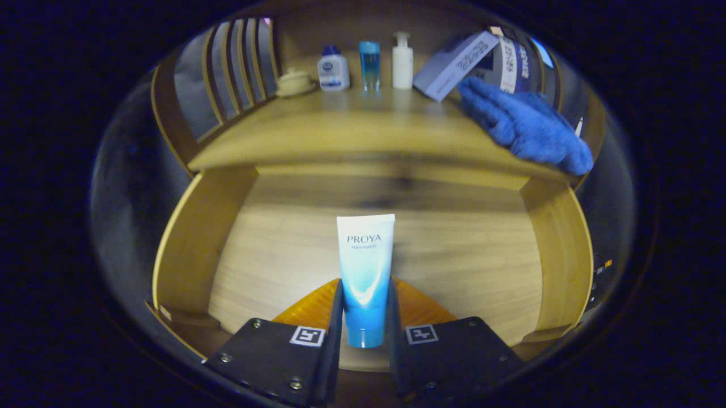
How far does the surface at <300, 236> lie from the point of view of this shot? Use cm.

The surface at <300, 236> sits about 23.0 centimetres away.

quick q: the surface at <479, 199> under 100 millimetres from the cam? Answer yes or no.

No

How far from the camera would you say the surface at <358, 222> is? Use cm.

Estimated at 12.4 centimetres.

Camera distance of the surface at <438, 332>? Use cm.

Looks like 6.0 centimetres.

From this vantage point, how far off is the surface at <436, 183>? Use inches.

Estimated at 10.9 inches.

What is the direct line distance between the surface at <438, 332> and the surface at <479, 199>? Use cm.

Approximately 26.1 centimetres.

